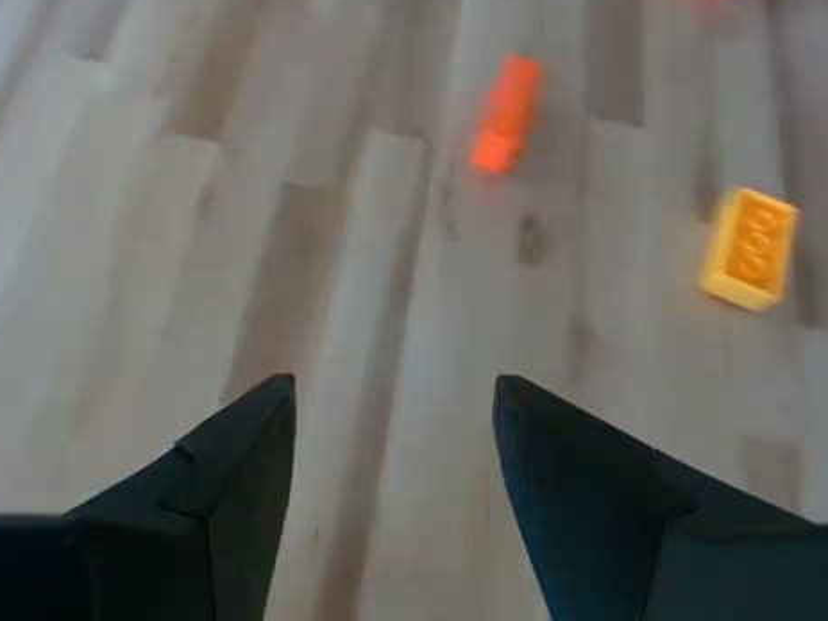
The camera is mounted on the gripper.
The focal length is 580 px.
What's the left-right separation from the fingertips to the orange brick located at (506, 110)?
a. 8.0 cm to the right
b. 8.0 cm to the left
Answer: a. 8.0 cm to the right
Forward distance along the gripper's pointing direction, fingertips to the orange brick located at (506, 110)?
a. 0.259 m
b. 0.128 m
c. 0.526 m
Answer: a. 0.259 m
